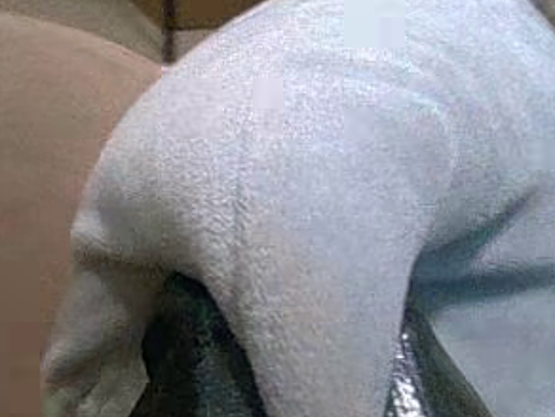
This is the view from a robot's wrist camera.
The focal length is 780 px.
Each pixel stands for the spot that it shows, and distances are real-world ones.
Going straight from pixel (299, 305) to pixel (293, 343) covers 0.003 m.
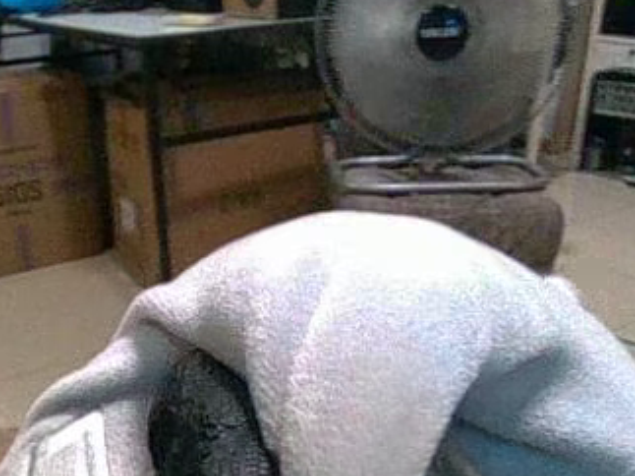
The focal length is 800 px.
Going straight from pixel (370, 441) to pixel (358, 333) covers 0.010 m.
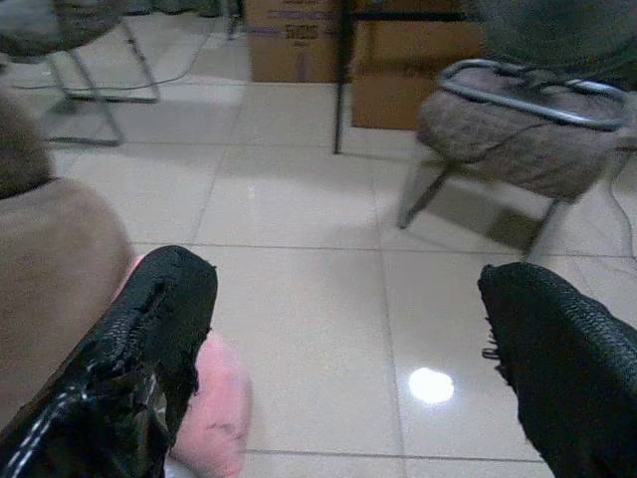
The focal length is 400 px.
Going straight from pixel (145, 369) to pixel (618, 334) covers 0.074 m.
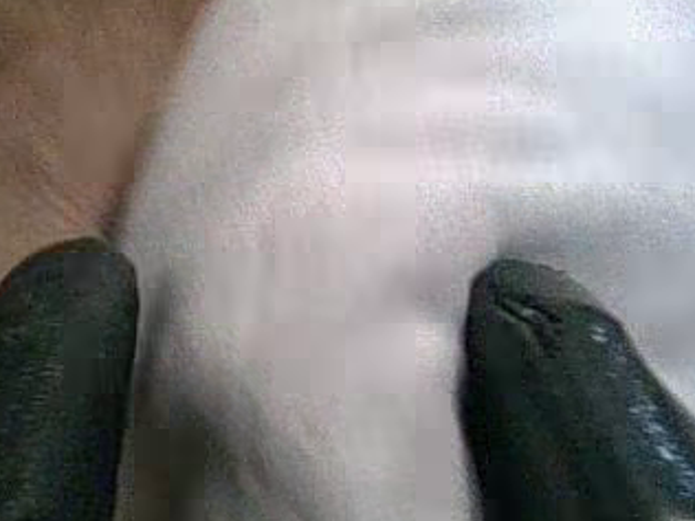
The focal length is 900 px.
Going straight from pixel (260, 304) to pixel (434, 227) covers 0.019 m.
